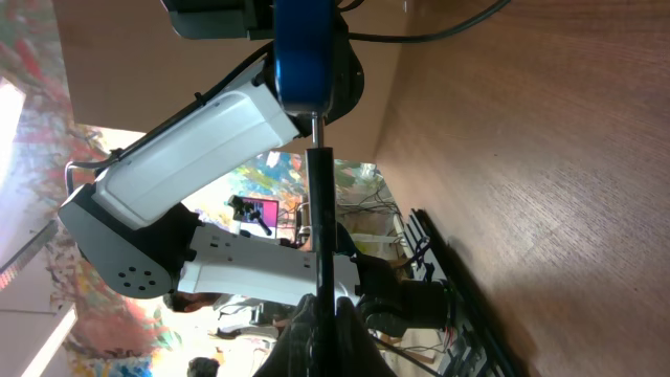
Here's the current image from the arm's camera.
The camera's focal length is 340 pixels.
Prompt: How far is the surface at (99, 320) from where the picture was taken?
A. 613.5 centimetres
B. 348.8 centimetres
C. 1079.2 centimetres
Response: B. 348.8 centimetres

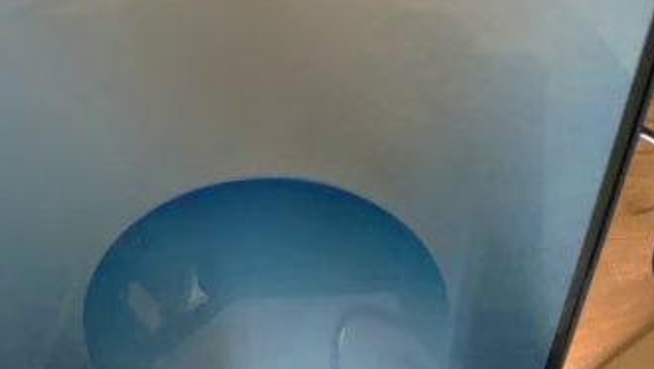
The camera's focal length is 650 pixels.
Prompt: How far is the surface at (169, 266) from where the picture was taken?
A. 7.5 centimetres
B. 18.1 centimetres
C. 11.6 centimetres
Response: A. 7.5 centimetres

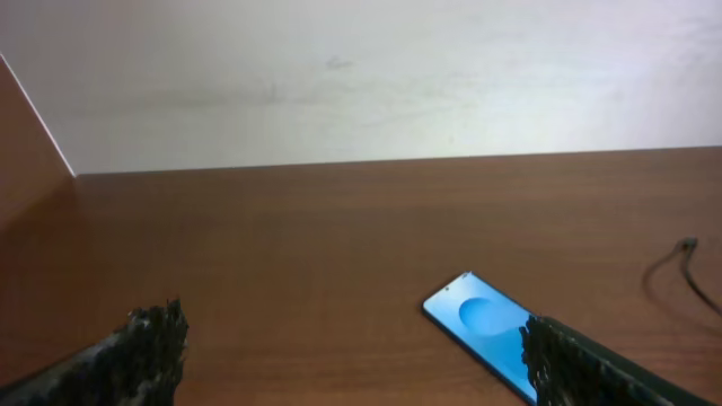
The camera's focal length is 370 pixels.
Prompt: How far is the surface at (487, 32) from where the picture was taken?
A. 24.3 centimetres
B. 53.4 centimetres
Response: B. 53.4 centimetres

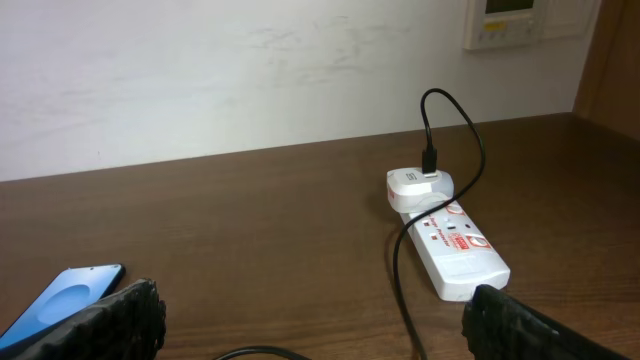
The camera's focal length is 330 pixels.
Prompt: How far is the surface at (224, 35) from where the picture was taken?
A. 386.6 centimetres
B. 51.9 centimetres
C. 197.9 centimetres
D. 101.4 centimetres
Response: B. 51.9 centimetres

